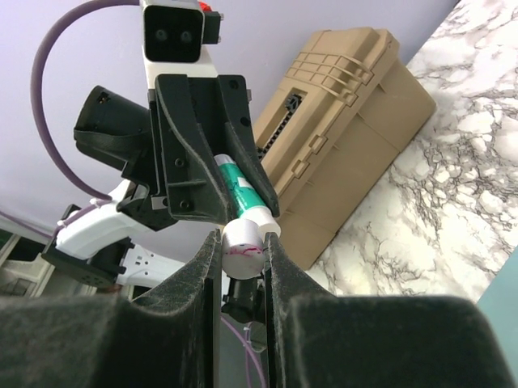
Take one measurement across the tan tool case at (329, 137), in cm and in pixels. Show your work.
Actual size ≈ 27.0 cm
Edge pixels: (274, 93), (380, 177)
Size in pixels = √((380 - 274)² + (177 - 93)²) = 135 px
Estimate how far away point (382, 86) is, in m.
0.504
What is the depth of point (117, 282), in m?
0.532
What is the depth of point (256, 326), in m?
0.707
